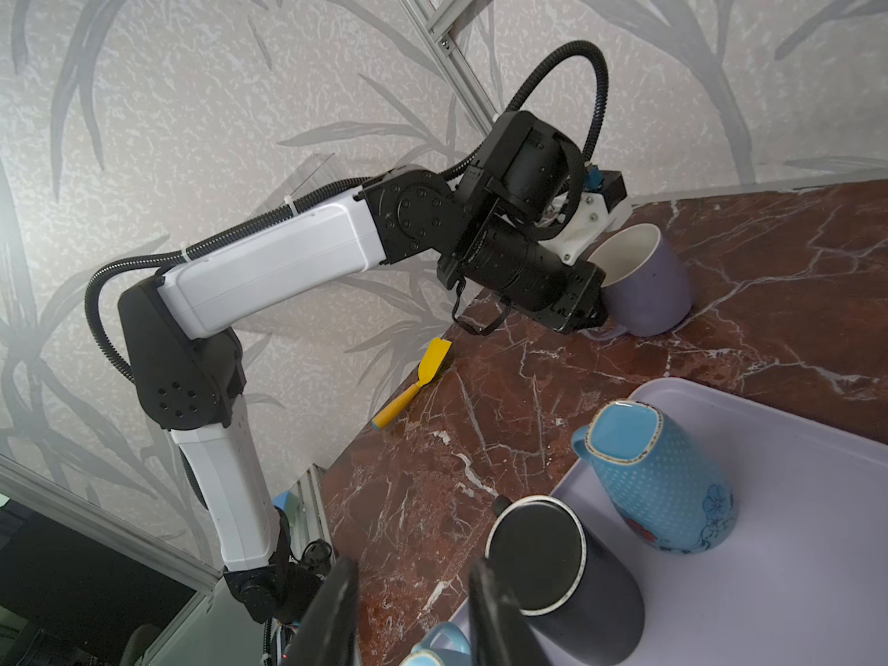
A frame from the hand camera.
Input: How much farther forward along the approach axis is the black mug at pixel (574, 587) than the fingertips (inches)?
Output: 3.8 inches
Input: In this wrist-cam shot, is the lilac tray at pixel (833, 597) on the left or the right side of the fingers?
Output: Right
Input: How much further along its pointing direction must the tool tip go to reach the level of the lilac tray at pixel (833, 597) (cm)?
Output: 8.5 centimetres
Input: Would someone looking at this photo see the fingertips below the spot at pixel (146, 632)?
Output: No
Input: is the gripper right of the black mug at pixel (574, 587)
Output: No
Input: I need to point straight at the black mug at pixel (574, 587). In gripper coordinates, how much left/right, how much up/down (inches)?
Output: 4.3 inches right, 5.9 inches down
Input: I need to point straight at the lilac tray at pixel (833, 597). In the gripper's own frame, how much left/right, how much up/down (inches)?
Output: 10.3 inches right, 5.7 inches down
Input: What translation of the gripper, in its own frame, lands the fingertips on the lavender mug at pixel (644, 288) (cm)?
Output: 25.0 centimetres right, 4.1 centimetres down, 32.5 centimetres forward
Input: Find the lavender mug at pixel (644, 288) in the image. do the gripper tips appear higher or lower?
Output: Lower
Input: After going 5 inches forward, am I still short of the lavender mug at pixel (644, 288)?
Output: Yes
